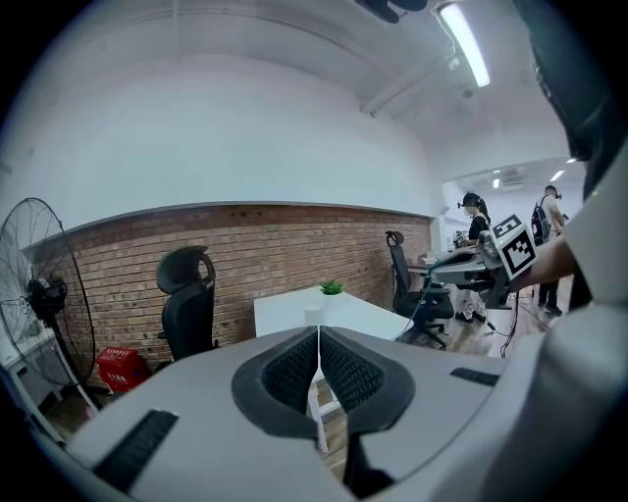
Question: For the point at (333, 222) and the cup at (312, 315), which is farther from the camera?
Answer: point at (333, 222)

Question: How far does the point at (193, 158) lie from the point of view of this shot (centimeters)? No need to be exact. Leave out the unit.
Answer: 70

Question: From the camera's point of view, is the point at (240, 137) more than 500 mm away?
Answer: yes

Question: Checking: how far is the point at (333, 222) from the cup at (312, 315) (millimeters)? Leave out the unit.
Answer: 947

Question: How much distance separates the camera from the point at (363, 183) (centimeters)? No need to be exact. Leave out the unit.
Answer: 136

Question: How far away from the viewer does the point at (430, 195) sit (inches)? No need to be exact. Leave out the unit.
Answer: 87

